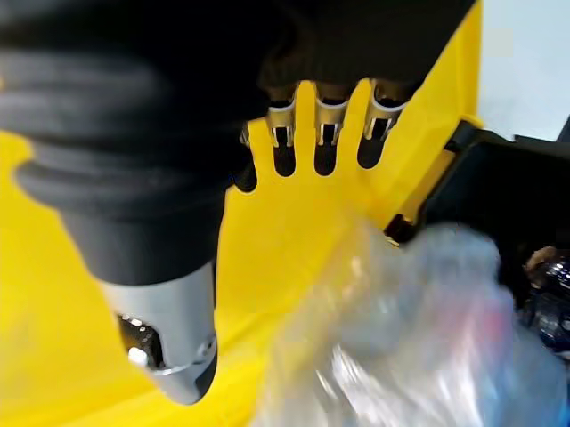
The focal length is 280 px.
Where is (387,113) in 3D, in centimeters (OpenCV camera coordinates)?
(5.1, -5.0, 12.4)

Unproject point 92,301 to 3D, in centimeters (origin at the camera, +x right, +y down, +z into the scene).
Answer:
(-12.5, 5.1, 19.5)

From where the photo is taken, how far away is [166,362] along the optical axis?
68mm

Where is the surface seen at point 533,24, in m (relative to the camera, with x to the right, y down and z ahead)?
(0.306, -0.239, 0.322)

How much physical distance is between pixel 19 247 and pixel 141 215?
0.540 ft

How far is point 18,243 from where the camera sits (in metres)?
0.162

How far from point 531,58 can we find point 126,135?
49.9 centimetres

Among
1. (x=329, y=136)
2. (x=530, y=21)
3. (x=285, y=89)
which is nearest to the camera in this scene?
(x=285, y=89)

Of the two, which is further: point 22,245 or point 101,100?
point 22,245

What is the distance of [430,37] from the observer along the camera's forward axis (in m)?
0.064

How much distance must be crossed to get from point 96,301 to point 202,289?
0.550 feet

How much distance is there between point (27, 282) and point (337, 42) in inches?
8.39

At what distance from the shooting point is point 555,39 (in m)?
0.357

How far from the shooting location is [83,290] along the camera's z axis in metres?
0.190

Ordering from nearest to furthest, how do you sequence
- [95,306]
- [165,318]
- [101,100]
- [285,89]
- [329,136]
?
[101,100]
[165,318]
[285,89]
[329,136]
[95,306]

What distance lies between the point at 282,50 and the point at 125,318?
0.230 feet

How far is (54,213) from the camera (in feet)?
0.541

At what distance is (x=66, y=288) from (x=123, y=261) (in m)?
0.166

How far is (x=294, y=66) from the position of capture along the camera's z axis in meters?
0.070

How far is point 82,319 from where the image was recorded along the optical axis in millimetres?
197

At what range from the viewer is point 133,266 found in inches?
2.41

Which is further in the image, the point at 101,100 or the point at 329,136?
the point at 329,136

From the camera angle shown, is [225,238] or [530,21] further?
[530,21]
